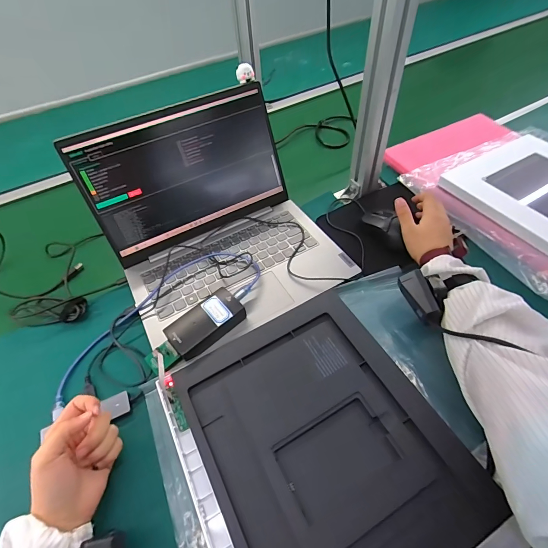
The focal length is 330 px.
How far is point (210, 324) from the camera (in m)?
0.428
